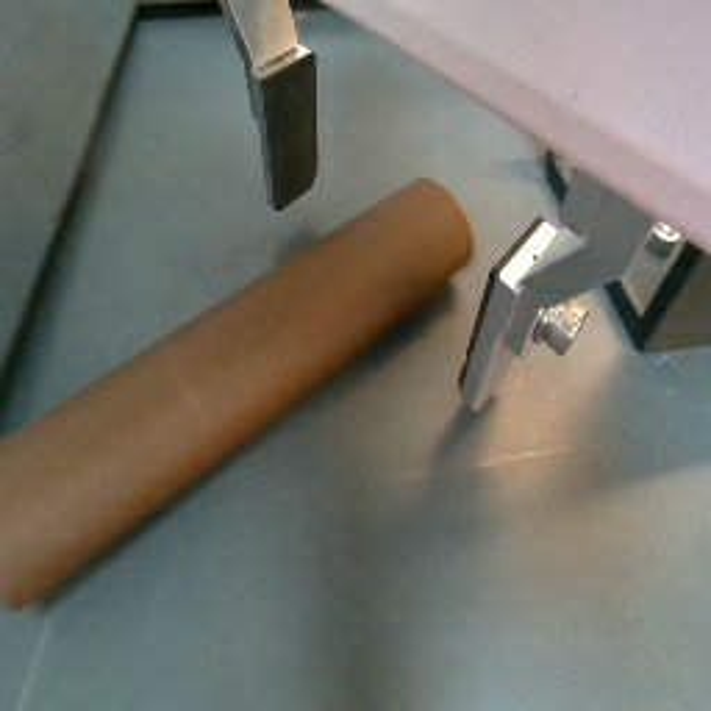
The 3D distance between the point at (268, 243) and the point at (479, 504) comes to 10.8 centimeters.
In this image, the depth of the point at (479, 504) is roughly 12.2 centimeters.
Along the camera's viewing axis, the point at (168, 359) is 11.6 centimeters out.
